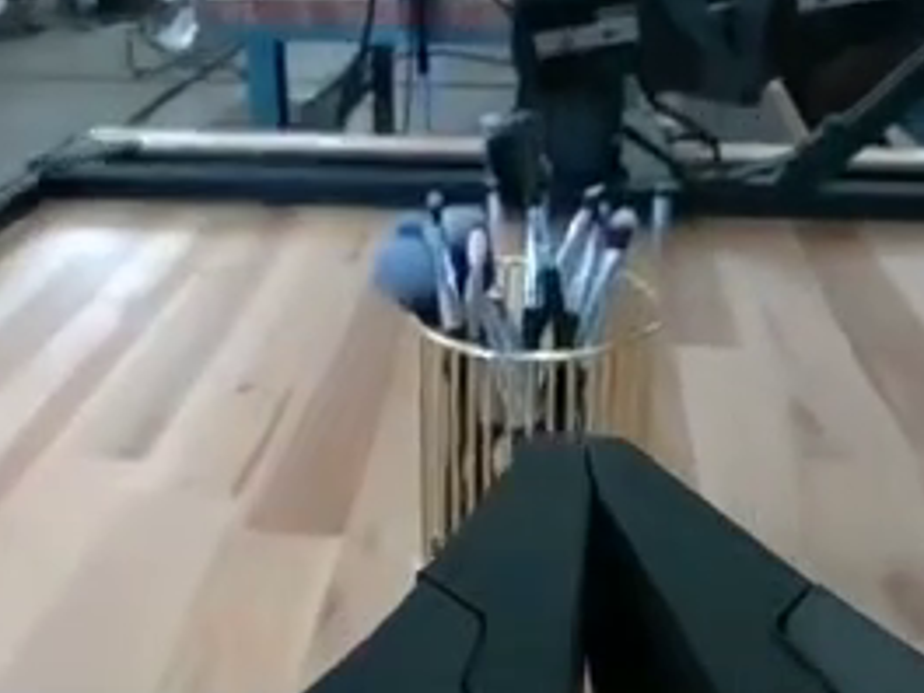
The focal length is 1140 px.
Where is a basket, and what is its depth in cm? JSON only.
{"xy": [505, 397], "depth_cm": 32.5}
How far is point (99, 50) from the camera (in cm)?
484.3
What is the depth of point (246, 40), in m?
1.69
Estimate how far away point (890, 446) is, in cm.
46.7
